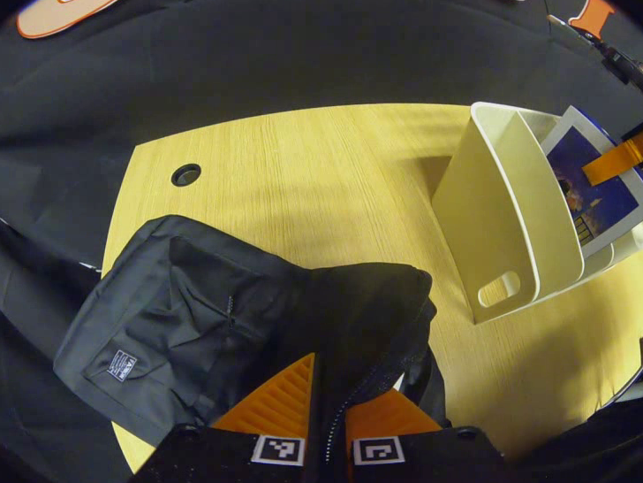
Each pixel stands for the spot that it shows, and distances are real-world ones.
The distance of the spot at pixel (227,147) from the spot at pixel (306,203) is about 214 millimetres.
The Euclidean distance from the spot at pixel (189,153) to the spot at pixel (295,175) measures 225 millimetres.
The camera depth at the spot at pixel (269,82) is 424 millimetres.
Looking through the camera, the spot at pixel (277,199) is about 420 millimetres away.
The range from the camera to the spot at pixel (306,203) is 415 millimetres.
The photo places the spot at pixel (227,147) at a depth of 480 millimetres.
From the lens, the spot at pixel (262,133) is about 493 millimetres away.
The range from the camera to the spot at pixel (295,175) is 442 millimetres.
